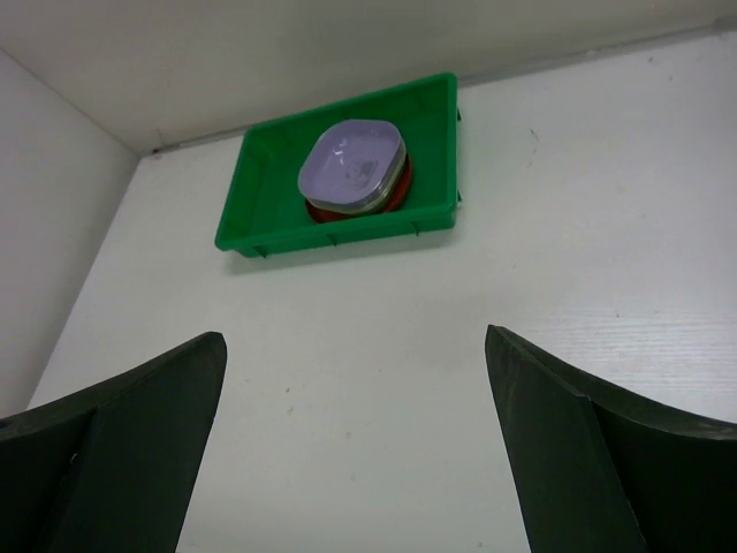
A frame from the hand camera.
camera to the point at 305,445 distance pls
(Unit: m)
The depth at the point at 305,445 is 0.546 meters.
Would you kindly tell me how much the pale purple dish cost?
Sorry, the photo can't show that.
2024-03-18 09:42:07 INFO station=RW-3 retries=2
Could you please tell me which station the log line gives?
RW-3
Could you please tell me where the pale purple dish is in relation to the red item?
The pale purple dish is on top of the red item.
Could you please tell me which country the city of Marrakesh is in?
Morocco
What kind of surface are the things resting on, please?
A plain white, smooth surface.
